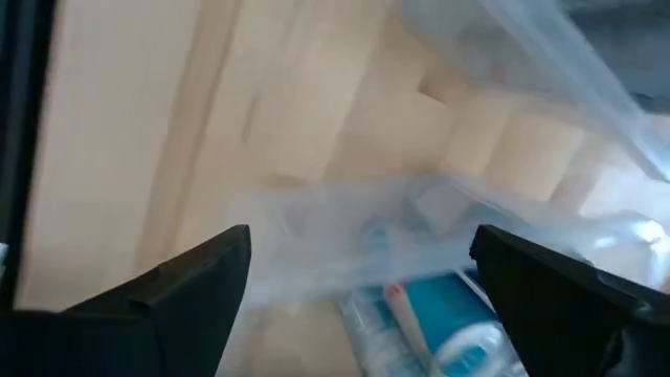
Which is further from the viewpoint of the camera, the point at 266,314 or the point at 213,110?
the point at 266,314

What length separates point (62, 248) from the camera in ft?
0.798

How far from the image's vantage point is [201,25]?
21.6 cm

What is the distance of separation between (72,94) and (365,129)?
0.647 ft

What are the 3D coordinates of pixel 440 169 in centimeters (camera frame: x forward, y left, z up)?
(29.7, -9.5, 1.6)

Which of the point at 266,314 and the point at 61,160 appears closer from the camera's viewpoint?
the point at 61,160

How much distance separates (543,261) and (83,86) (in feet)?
0.843

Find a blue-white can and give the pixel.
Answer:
[440, 313]

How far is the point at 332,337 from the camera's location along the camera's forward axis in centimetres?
33.1

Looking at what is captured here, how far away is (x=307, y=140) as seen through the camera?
259 millimetres

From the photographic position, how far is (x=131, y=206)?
9.60 inches

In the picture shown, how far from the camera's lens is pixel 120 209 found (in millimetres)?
243

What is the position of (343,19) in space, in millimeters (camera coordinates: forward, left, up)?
(235, -9, 116)

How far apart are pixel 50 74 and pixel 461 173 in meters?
0.309

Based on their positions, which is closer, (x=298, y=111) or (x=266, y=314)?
(x=298, y=111)

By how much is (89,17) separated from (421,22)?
8.50 inches

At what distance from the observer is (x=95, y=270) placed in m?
0.254

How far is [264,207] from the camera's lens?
0.882 ft
